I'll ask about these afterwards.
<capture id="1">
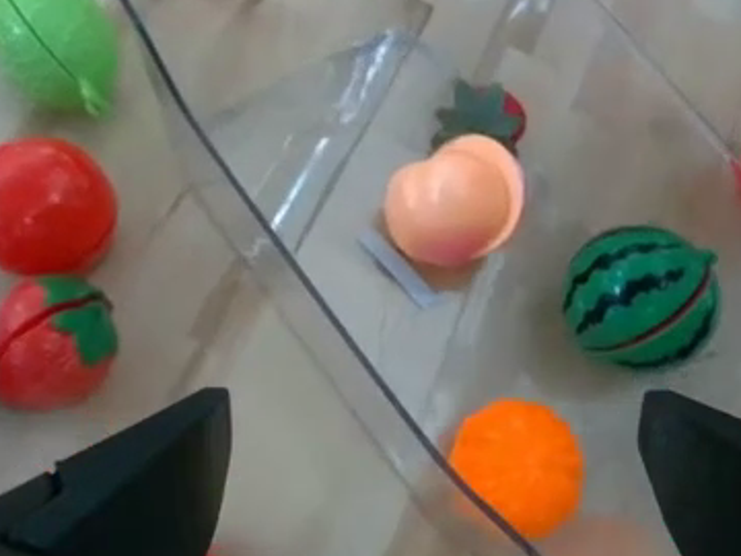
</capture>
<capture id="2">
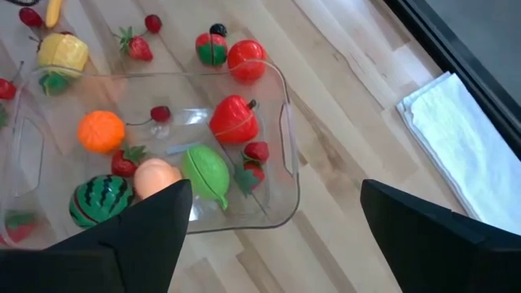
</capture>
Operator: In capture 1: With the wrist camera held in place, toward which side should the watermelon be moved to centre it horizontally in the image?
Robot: Left.
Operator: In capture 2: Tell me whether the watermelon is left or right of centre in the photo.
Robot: Left.
